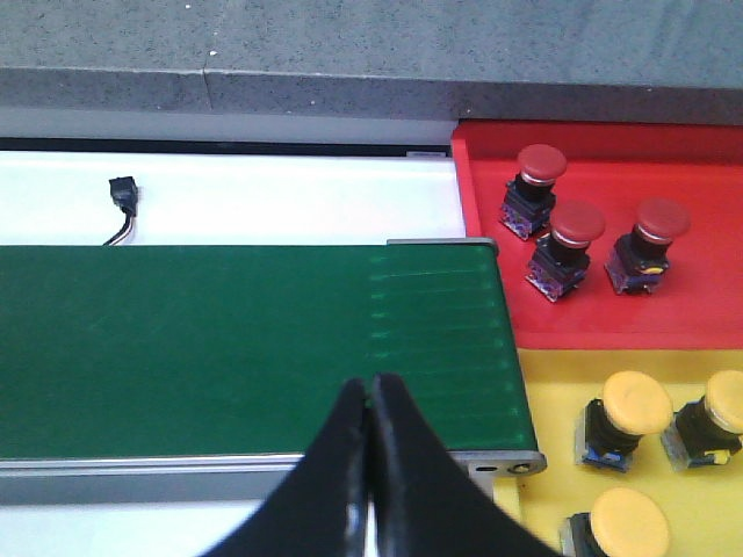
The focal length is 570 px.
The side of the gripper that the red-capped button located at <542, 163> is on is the right.
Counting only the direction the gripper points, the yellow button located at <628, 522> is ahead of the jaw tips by 120 mm.
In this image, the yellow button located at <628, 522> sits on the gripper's right.
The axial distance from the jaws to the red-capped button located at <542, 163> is 346 mm.
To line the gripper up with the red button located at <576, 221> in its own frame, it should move 141 mm right and 42 mm down.
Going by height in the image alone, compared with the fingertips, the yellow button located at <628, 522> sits lower.
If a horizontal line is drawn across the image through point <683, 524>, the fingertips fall above it.
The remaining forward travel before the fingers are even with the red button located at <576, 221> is 292 mm.
